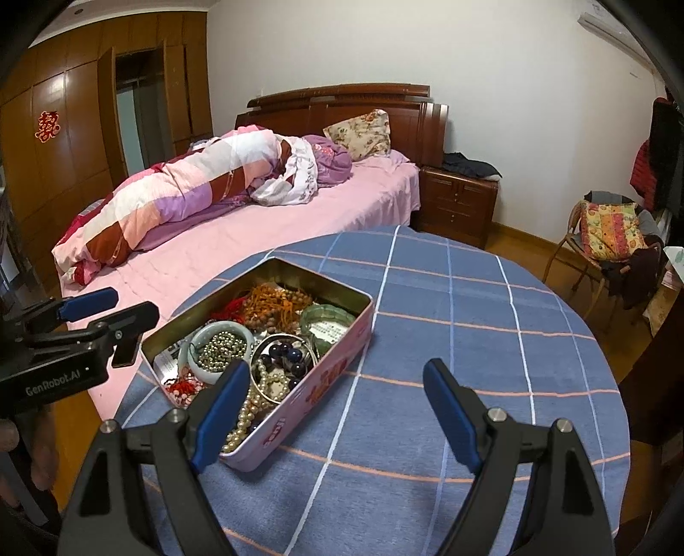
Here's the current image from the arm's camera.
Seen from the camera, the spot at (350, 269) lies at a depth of 37 centimeters.
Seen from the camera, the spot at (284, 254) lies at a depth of 40 centimeters.
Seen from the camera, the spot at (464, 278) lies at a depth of 34 centimeters.
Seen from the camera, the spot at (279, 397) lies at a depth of 22 centimeters.
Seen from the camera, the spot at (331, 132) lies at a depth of 165 centimeters.
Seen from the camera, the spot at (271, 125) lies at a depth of 201 centimeters.
